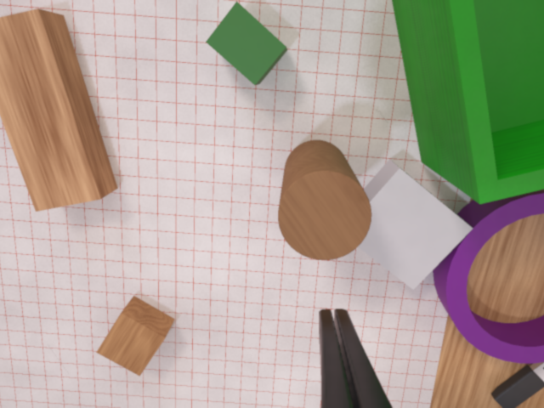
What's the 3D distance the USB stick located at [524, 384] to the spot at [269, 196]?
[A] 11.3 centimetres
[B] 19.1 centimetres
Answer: B
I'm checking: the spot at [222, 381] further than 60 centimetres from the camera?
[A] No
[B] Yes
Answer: A
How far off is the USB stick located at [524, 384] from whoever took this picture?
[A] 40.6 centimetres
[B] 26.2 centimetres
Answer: B
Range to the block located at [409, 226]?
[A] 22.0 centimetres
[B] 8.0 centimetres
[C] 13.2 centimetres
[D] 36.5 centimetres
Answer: A
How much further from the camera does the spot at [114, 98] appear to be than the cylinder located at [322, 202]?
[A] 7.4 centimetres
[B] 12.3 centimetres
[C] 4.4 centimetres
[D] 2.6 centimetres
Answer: A
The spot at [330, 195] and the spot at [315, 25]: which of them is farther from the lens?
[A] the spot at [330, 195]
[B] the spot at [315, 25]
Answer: B
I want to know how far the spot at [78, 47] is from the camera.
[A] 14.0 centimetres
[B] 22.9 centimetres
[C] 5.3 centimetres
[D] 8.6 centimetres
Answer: B
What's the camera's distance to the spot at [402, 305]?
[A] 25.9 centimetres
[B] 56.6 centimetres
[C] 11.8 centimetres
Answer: A
